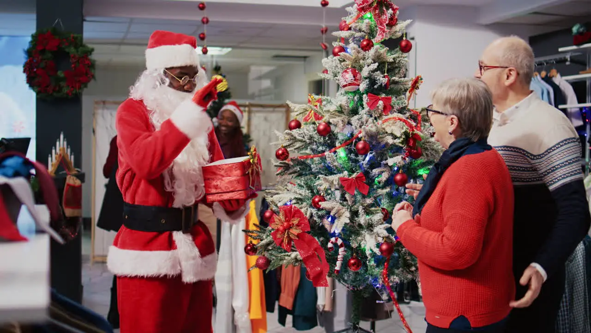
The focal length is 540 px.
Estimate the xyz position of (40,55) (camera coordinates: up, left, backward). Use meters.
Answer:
(0.95, 2.19, -4.59)

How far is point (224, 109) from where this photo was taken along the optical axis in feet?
16.9

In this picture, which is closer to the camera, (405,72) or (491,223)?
(491,223)

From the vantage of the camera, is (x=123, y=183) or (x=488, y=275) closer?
(x=488, y=275)

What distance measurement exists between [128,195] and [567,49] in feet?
13.6

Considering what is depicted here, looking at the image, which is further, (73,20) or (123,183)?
(73,20)

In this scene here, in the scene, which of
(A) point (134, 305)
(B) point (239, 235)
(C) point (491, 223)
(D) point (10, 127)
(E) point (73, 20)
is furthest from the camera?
(D) point (10, 127)

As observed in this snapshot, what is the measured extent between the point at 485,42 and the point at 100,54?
5856mm

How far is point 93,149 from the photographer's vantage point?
6992 millimetres

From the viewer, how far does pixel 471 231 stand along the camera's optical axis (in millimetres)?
1523

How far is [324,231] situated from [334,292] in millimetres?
1099

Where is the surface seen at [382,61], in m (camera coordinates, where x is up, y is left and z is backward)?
(0.51, -0.42, -2.59)

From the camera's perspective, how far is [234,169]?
2.06 m

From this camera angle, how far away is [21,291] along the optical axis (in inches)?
24.2

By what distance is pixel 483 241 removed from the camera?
5.21 ft

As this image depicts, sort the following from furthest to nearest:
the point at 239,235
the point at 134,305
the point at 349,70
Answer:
the point at 239,235, the point at 349,70, the point at 134,305

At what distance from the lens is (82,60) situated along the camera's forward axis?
4641 mm

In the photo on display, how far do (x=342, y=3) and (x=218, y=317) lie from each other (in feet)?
10.6

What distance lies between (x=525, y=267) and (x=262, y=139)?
5.86 m

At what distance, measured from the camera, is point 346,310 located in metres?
3.10

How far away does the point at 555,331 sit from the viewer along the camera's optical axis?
2135 millimetres

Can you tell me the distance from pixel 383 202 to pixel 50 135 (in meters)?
3.45

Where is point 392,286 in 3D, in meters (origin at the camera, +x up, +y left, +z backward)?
(-0.64, -0.52, -2.84)
